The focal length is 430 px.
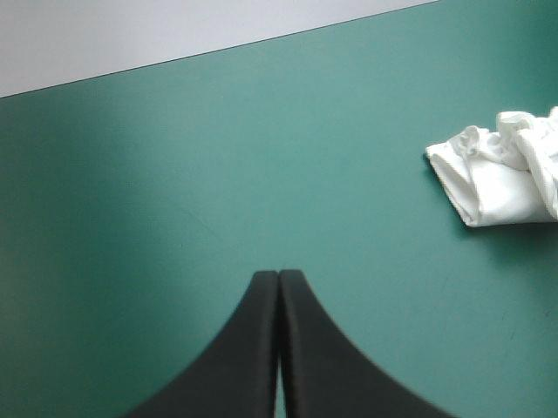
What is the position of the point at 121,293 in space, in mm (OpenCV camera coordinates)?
(-160, 110, 451)

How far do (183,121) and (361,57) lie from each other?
290 mm

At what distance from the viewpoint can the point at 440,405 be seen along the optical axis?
41.1cm

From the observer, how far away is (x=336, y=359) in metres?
0.074

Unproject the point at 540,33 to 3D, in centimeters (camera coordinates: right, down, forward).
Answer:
(43.5, -25.4, 71.7)

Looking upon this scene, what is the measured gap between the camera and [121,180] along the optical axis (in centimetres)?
52.2

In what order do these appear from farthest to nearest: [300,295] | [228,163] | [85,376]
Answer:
[228,163]
[85,376]
[300,295]

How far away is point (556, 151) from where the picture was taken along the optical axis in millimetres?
465

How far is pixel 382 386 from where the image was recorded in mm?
66

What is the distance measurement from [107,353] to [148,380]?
0.160 ft

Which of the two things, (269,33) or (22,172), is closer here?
(22,172)

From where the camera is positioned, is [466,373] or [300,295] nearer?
[300,295]

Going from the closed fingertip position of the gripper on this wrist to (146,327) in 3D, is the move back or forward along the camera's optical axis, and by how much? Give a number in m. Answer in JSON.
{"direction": "forward", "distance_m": 0.314}

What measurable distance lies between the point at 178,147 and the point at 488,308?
40.5 cm

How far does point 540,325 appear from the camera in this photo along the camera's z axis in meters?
0.457

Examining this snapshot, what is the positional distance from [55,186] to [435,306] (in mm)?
451

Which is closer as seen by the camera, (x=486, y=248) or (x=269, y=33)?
(x=486, y=248)

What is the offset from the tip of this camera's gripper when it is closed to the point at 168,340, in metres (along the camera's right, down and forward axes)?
(-0.107, 0.120, 0.309)

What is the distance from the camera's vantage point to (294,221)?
505mm

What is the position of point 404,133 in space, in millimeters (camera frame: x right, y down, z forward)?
(175, -73, 587)

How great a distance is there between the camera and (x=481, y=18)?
72.9 centimetres

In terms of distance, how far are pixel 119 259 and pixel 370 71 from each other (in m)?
0.438

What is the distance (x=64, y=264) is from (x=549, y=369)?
50.9 centimetres

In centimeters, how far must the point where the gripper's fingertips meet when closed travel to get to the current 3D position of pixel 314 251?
37.1

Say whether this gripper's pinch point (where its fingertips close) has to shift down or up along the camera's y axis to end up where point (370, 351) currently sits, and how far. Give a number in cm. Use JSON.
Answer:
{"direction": "down", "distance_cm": 13.3}

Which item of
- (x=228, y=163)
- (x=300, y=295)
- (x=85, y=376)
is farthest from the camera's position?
(x=228, y=163)

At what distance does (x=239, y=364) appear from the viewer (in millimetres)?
73
